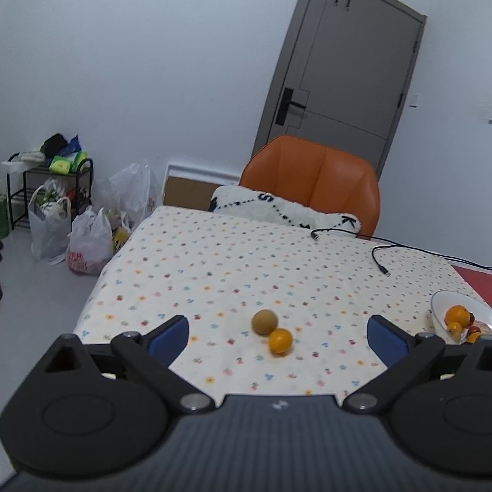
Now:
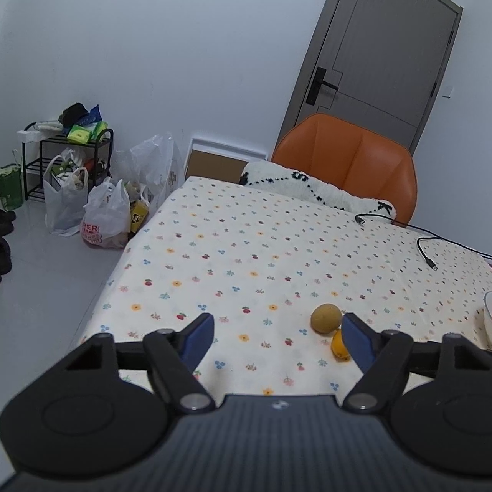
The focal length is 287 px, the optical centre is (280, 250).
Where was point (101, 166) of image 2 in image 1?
[83, 195]
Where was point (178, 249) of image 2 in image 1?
[144, 271]
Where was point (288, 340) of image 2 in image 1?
[230, 340]
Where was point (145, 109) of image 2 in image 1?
[122, 138]
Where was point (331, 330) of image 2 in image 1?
[270, 331]
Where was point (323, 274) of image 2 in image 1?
[270, 286]
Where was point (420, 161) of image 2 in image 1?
[390, 171]
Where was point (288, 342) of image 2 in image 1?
[231, 342]
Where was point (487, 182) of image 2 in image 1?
[456, 186]
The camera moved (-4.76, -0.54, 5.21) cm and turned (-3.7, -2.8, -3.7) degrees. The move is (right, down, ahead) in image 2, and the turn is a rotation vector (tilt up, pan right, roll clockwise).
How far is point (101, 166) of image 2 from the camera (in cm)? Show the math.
Same point in image 1: (83, 195)
Lens distortion: too large to triangulate
Depth ~ 138.8 cm
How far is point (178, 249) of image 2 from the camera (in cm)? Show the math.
Same point in image 1: (144, 271)
Lens distortion: too large to triangulate
Depth ~ 28.7 cm
